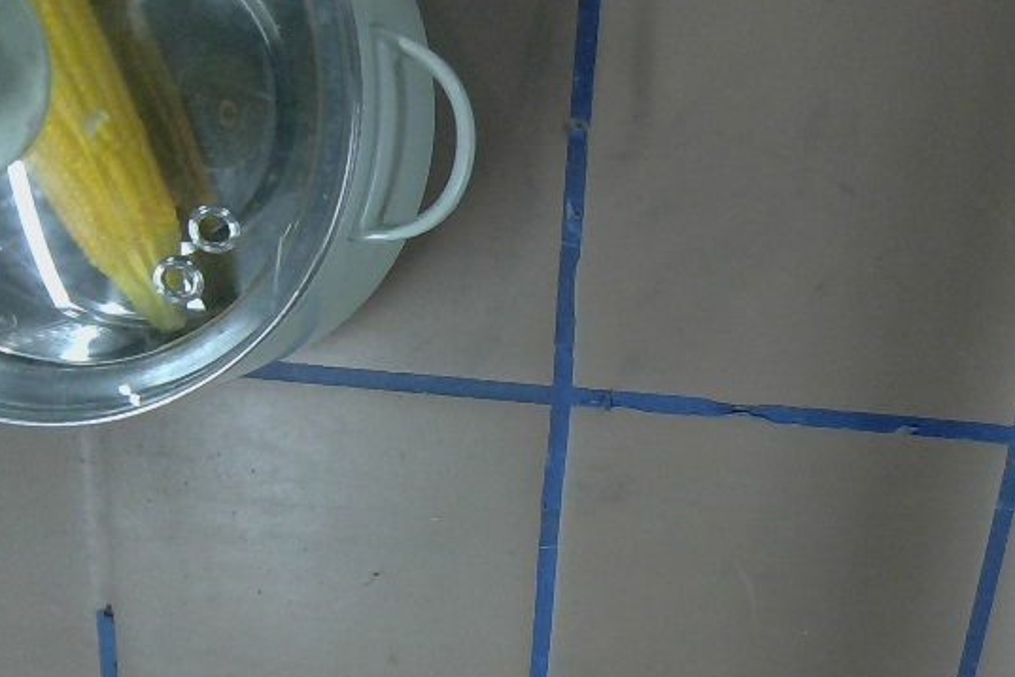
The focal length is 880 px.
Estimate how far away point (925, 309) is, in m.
0.437
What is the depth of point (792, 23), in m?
0.405
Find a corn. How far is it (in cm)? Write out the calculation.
Location: (91, 157)
Endpoints: (35, 179), (146, 135)
Span in the image = √((146 − 35)² + (179 − 135)²) = 119 px
Actual span ≈ 4.5 cm
Distance = focal length × actual span / span in the image = 880 × 4.5 / 119 = 33.3 cm
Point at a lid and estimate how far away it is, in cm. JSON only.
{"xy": [167, 121], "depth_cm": 38.1}
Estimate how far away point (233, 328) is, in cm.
31.3
